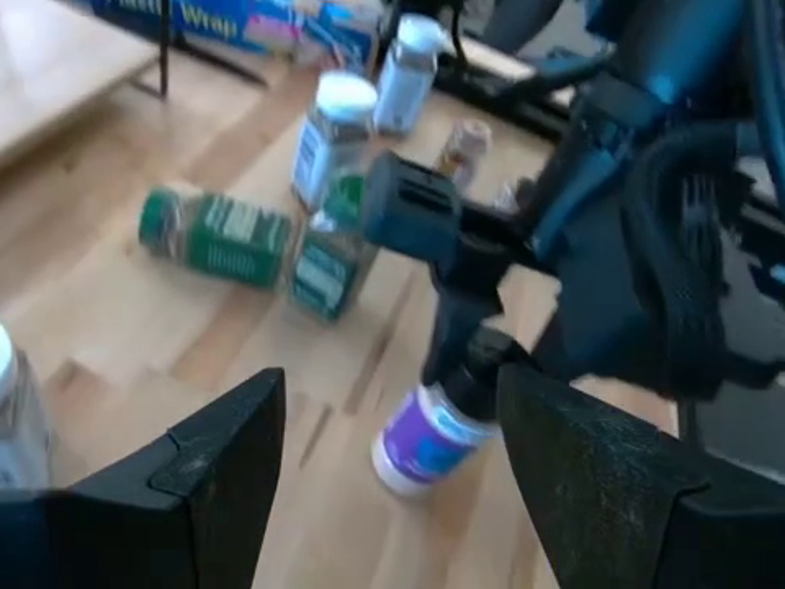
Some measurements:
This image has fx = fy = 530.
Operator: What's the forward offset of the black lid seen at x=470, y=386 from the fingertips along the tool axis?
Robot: 12 cm.
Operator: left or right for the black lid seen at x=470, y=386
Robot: Right.
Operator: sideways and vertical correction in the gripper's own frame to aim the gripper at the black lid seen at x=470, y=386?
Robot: Right: 5 cm, down: 7 cm.
